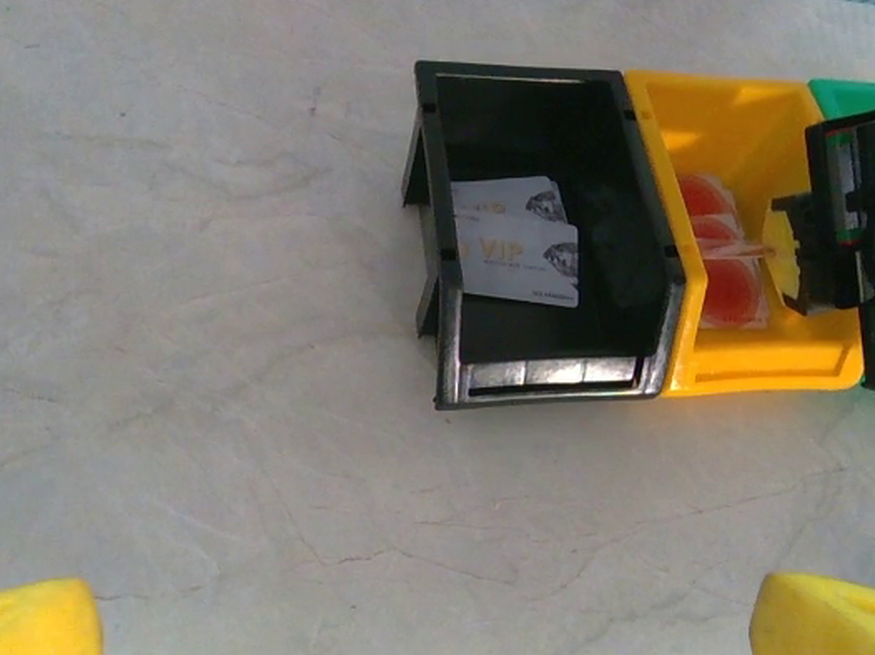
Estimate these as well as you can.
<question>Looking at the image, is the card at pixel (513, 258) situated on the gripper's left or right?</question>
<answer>Right</answer>
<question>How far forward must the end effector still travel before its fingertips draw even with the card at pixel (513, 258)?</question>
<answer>About 310mm</answer>
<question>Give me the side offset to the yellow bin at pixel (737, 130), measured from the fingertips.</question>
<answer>Right: 201mm</answer>
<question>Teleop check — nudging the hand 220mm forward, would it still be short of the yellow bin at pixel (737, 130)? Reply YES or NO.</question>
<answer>YES</answer>
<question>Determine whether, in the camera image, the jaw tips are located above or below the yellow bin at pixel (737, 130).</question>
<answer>Below</answer>
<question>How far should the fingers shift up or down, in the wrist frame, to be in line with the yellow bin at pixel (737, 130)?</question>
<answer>Up: 26mm</answer>
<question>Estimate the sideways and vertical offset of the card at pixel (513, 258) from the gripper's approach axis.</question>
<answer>Right: 56mm, down: 42mm</answer>
